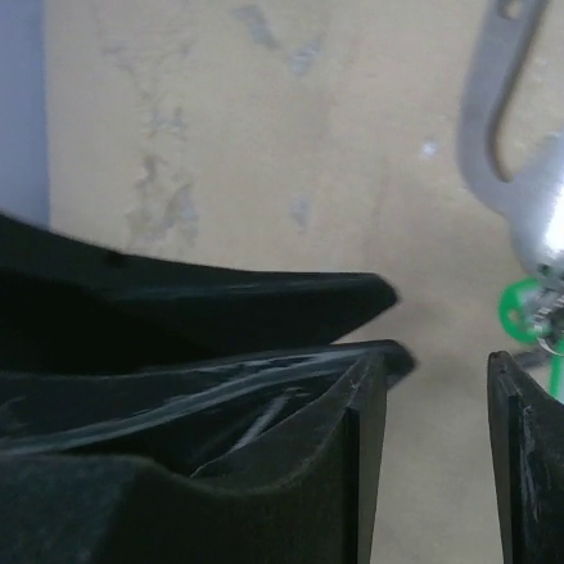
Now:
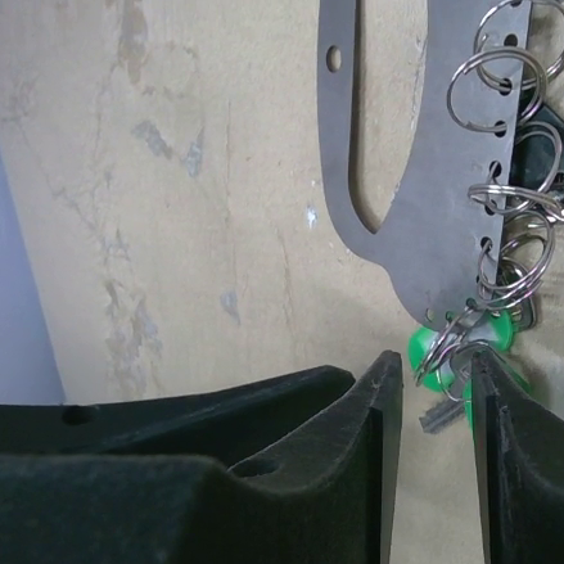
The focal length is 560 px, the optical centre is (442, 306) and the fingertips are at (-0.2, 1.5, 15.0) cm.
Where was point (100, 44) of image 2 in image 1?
out of view
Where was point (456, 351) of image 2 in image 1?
[557, 309]
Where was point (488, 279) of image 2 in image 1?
out of view
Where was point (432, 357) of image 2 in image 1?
[527, 310]
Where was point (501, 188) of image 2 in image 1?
out of view
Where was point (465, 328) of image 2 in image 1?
out of view
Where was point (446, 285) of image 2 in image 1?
out of view
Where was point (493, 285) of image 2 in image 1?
out of view
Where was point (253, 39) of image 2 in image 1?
out of view
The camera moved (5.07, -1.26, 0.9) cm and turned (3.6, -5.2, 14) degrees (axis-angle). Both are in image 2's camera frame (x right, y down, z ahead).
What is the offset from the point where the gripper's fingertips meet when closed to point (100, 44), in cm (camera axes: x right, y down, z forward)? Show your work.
Same point in image 1: out of view, so can't triangulate
Estimated depth ≈ 28.6 cm
Right of the camera ≈ -17.7 cm
Down from the camera ≈ -13.6 cm
From the fingertips = (right, down, depth) - fingertips = (-17.7, -13.6, 28.6) - (-0.2, 1.5, 15.0) = (-17.5, -15.1, 13.6) cm
Is that point where the fingertips would close? no
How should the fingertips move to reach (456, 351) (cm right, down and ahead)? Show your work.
Same point in image 1: (557, 309)
Lens distortion: small
Corrected for the turn = (557, 309) rotated by (-3.6, 5.2, -14) degrees = (612, 309)
Parallax in x = 612 - 456 = 156 px
Pixels from centre = 612 - 442 = 170 px
Depth = (focal length · move right - pixels from centre · move ahead) / parallax = (560 · 5.07 - 170 · 0.9) / 156 = (2839.2 - 153) / 156 = 2686.2 / 156 = 17.2 cm
Right of the camera = (x - centre x) · depth / focal length = (456 - 442) · 17.2 / 560 = 0.4 cm
Down from the camera = (y - centre y) · depth / focal length = (351 - 306) · 17.2 / 560 = 1.4 cm
From the fingertips = (right, down, depth) - fingertips = (0.4, 1.4, 17.2) - (-0.2, 1.5, 15.0) = (0.6, -0.1, 2.2) cm
Is that point where the fingertips would close? maybe
